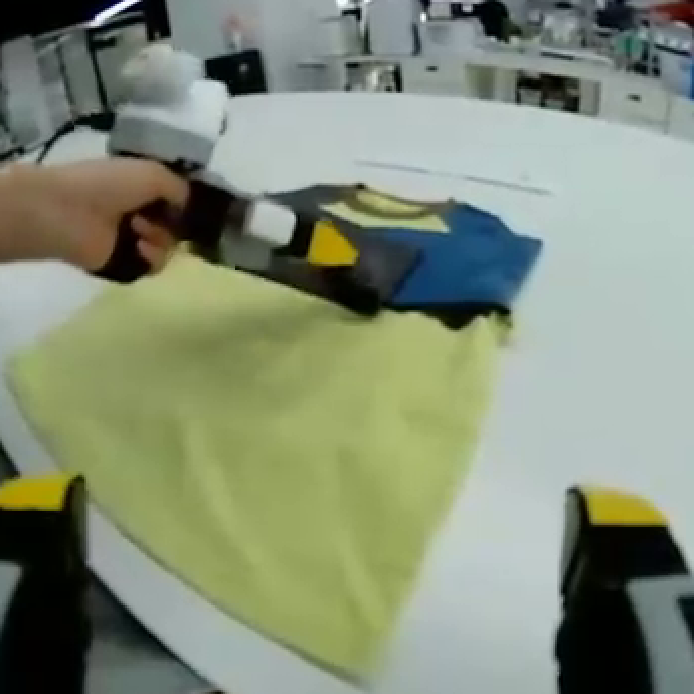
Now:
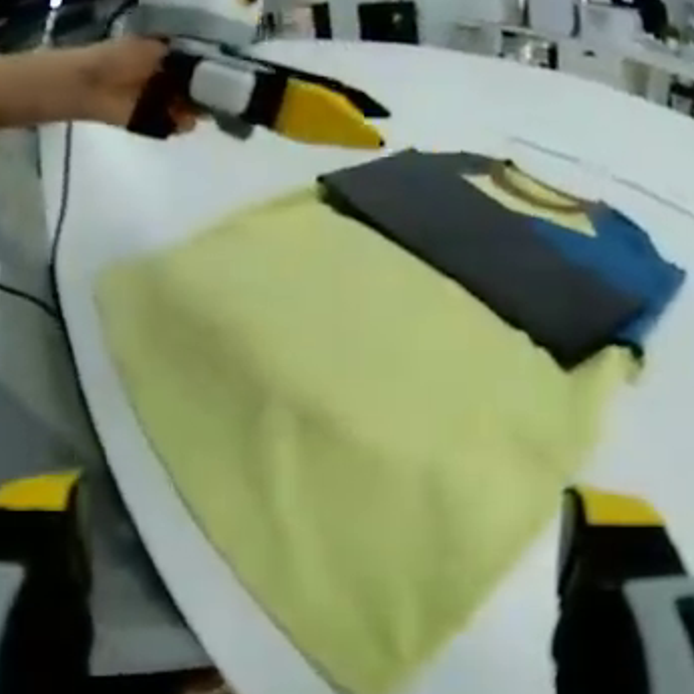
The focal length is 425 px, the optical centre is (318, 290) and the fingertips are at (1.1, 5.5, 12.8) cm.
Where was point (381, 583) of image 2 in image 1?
[329, 562]
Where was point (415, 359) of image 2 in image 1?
[305, 369]
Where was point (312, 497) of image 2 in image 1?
[246, 504]
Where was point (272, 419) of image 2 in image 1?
[195, 445]
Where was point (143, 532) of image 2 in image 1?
[100, 573]
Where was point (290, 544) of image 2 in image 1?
[237, 548]
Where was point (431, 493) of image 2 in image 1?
[351, 473]
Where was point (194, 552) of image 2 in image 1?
[152, 580]
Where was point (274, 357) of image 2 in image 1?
[183, 393]
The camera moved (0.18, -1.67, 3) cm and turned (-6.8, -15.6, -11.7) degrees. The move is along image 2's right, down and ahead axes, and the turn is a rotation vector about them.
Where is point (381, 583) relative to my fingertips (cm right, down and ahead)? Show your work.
In image 1: (329, 562)
Lens distortion: too large to triangulate
Depth by eye ≈ 15.1 cm
Right of the camera ≈ 2.8 cm
Down from the camera ≈ 12.7 cm
Offset = (right, down, depth) - fingertips = (2.8, 12.7, 15.1) - (1.1, 5.5, 12.8) = (1.7, 7.2, 2.3) cm
Would the fingertips close on that exact spot? no
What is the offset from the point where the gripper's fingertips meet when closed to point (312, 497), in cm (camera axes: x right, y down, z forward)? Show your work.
In image 1: (246, 504)
Lens distortion: large, but it mostly cancels out here
With the camera's turn undone = (246, 504) rotated by (6.8, 15.6, 11.7) degrees = (328, 435)
Shift in y = 435 - 497 = -62 px
Pixels from centre = 435 - 290 = 145 px
Depth = (focal length × move down - pixels from centre × move ahead) / shift = (425 × (-1.67) - 145 × 3) / (-62) = (-709.75 - 435) / (-62) = -1144.75 / (-62) = 18.5 cm
Right of the camera ≈ -0.3 cm
Down from the camera ≈ 9.9 cm
Offset = (right, down, depth) - fingertips = (-0.3, 9.9, 18.5) - (1.1, 5.5, 12.8) = (-1.4, 4.4, 5.7) cm
Would the fingertips close on that exact spot? no
